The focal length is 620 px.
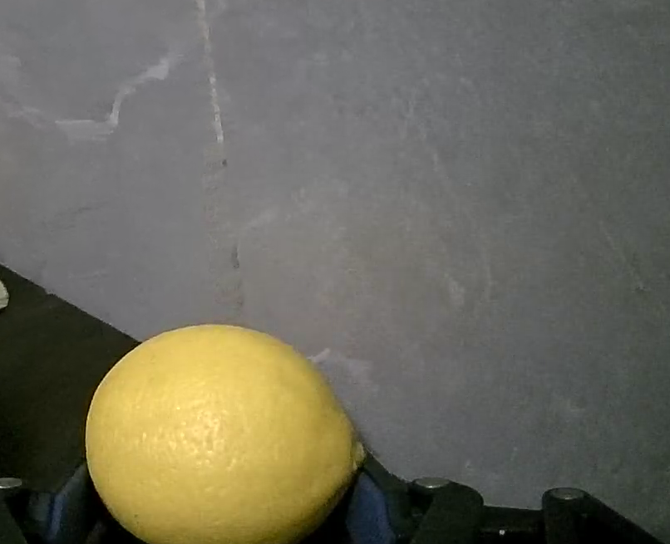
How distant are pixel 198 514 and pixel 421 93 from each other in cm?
9.2

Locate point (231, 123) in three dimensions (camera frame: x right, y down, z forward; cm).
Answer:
(-2.5, -3.7, 15.2)

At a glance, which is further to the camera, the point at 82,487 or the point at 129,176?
the point at 129,176

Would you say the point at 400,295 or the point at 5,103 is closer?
the point at 400,295

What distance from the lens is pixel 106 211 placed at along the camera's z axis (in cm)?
20.4

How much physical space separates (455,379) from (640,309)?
2.03 inches

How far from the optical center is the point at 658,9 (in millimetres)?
86

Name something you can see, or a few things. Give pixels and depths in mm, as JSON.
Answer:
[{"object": "large yellow lemon", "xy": [221, 442], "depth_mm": 110}]

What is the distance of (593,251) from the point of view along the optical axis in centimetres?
11.4

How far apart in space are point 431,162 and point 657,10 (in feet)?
0.185

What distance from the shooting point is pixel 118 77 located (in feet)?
0.552

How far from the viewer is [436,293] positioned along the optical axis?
14.1 cm

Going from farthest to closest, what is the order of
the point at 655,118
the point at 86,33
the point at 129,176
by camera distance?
the point at 129,176 → the point at 86,33 → the point at 655,118

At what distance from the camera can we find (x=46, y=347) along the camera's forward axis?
0.733 feet

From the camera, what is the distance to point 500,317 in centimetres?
13.4

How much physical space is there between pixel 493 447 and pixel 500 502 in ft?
0.065

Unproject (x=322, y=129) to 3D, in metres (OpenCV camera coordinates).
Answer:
(-0.002, -0.032, 0.138)

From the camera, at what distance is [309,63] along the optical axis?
131 millimetres
